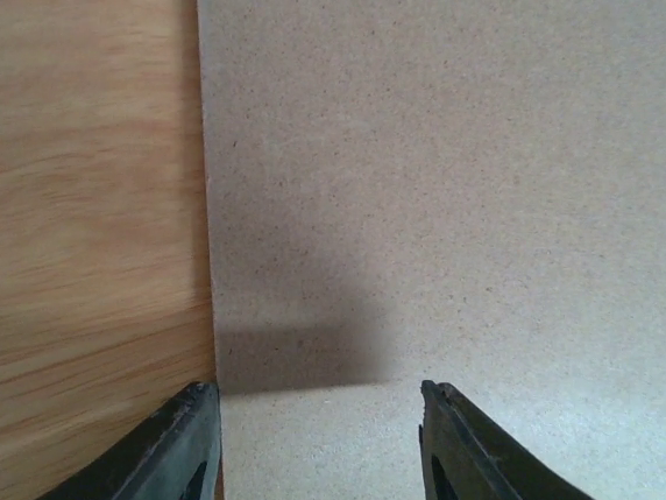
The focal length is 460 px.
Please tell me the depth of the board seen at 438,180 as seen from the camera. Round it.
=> Maybe 12 centimeters.
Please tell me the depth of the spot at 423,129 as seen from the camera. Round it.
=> Maybe 12 centimeters.
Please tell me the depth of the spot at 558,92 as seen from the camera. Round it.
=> Maybe 13 centimeters.
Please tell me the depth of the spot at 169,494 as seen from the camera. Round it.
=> Maybe 7 centimeters.
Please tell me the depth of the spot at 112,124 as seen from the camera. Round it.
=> Maybe 8 centimeters.
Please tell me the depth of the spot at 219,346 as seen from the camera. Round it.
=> Maybe 10 centimeters.
